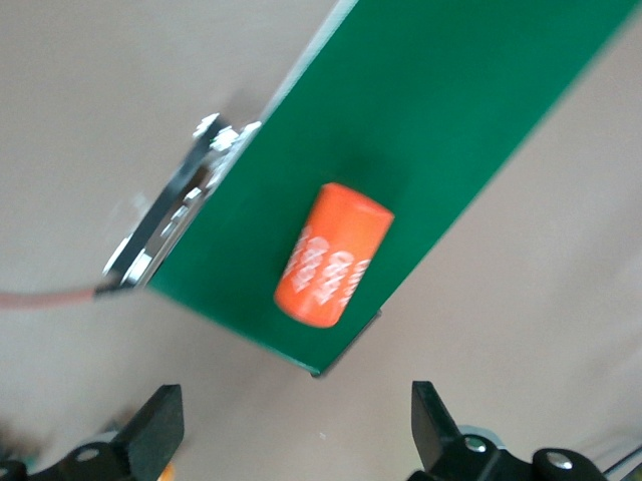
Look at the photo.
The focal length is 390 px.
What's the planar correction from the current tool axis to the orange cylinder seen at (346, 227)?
Right 2.3 centimetres, up 6.6 centimetres
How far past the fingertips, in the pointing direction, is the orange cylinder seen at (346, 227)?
7.0 centimetres
